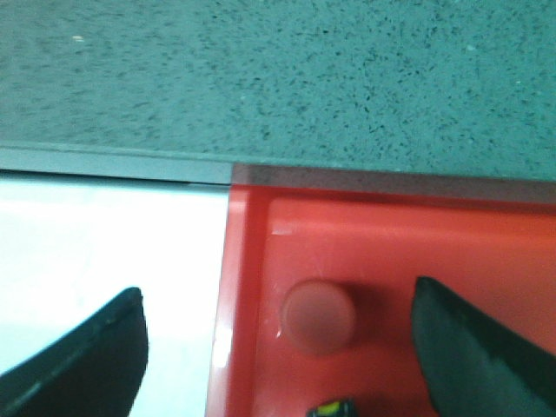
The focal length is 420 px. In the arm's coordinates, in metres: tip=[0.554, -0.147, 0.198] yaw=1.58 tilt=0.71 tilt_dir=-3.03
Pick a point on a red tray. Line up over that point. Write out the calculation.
Red tray: pixel (369, 243)
Spot straight below the gripper: (301, 331)
Offset right in the image ≈ 0.046 m
Offset up in the image ≈ 0.058 m
Image right, in the arm's axes = (cos(yaw), sin(yaw)) = (cos(1.58), sin(1.58)) = (-0.009, 1.000)
Image up, in the arm's axes = (-sin(yaw), cos(yaw)) = (-1.000, -0.009)
Move = offset right * image right + offset up * image up = 0.046 * (-0.009, 1.000) + 0.058 * (-1.000, -0.009) = (-0.058, 0.045) m
Target = tip + move = (0.554, -0.147) + (-0.058, 0.045) = (0.496, -0.102) m
Length of the move = sqrt((-0.058)^2 + 0.045^2) = 0.073 m
Lined up to begin with (within 0.02 m)? 0.073 >= 0.02, so no
